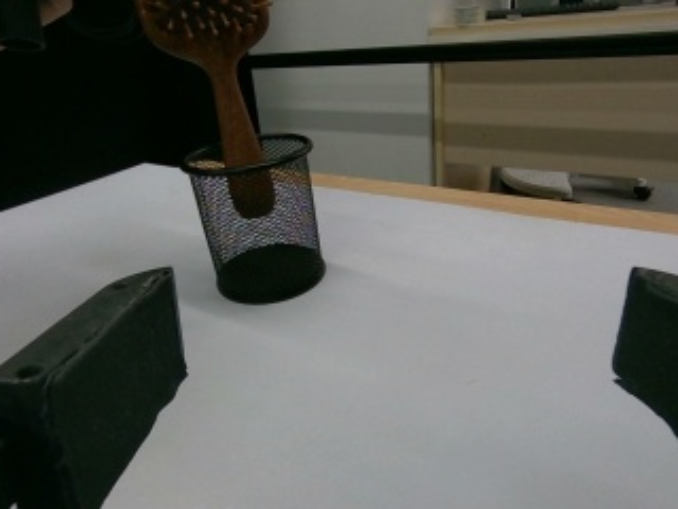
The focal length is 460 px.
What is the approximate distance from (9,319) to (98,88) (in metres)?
0.938

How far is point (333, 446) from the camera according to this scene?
21.1 centimetres

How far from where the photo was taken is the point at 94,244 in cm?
45.0

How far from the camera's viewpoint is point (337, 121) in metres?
1.687

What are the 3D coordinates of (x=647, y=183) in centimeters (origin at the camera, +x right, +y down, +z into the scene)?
(129.7, -29.8, 187.8)

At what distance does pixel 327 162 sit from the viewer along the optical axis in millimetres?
1798

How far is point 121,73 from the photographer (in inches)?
45.62

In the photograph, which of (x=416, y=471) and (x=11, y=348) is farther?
(x=11, y=348)

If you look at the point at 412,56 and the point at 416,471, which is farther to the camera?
the point at 412,56

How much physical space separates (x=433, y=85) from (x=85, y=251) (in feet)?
4.163

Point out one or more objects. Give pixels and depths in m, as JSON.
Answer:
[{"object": "cup", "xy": [261, 217], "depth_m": 0.304}]

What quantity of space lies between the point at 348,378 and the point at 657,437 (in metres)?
0.147

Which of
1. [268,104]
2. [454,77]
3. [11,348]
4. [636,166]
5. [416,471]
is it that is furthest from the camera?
[268,104]

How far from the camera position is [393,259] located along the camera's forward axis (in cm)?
36.7

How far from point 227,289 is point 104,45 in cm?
105.0

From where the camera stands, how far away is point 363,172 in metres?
1.723

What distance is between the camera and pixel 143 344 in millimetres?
76

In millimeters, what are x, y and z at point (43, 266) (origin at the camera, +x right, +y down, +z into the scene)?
(-265, 11, 418)
